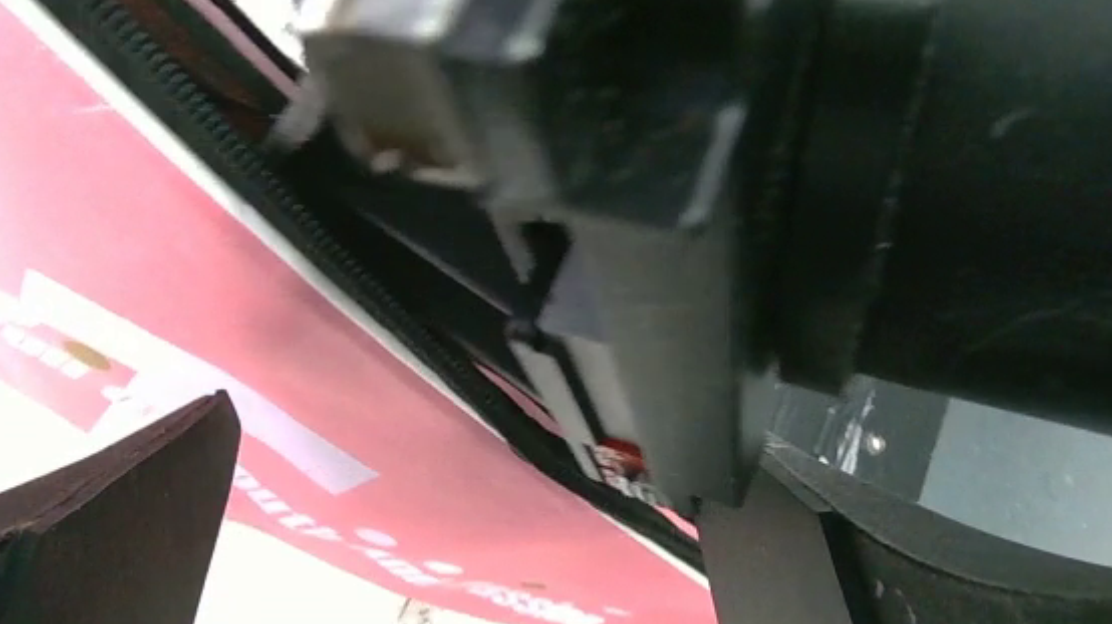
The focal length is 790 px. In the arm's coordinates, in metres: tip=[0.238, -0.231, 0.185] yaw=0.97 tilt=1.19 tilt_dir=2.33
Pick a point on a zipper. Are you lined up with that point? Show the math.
Zipper: pixel (179, 97)
Where the gripper would land, going straight down: (457, 417)
Gap right in the image ~ -0.056 m
Gap up in the image ~ 0.034 m
Image right, in the arm's axes = (cos(yaw), sin(yaw)) = (cos(0.97), sin(0.97)) = (0.565, 0.825)
Image up, in the arm's axes = (-sin(yaw), cos(yaw)) = (-0.825, 0.565)
Move = gap right * image right + gap up * image up = -0.056 * (0.565, 0.825) + 0.034 * (-0.825, 0.565) = (-0.060, -0.027) m
Target = tip + move = (0.238, -0.231) + (-0.060, -0.027) = (0.178, -0.258) m
Length of the move = sqrt((-0.060)**2 + (-0.027)**2) = 0.066 m
Lined up (within 0.02 m)? 0.066 >= 0.02, so no
